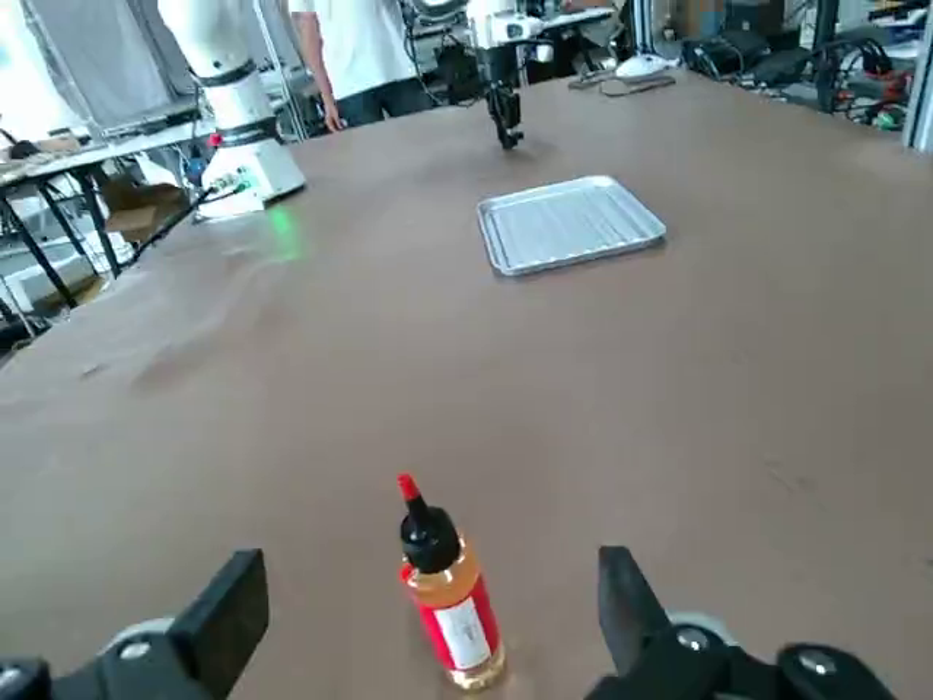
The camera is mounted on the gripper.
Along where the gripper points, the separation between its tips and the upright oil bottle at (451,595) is 67 mm.
